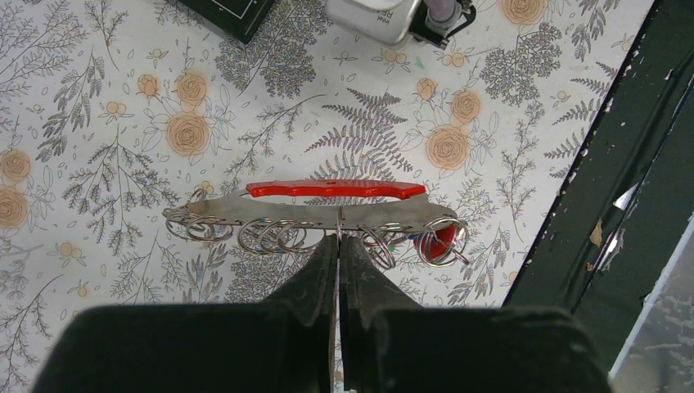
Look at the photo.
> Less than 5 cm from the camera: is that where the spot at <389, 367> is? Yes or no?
yes
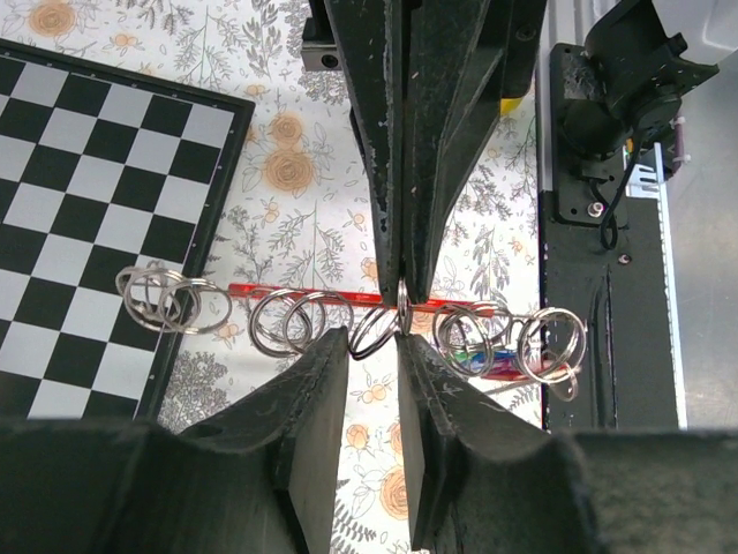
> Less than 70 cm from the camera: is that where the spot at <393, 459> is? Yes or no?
yes
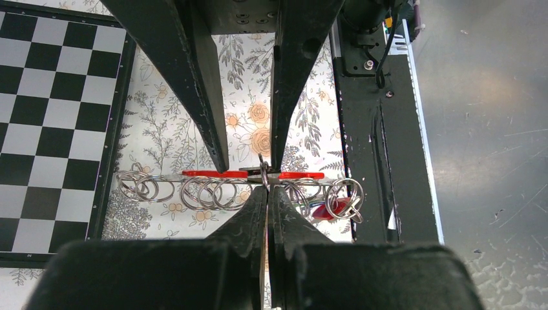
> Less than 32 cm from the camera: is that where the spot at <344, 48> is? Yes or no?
no
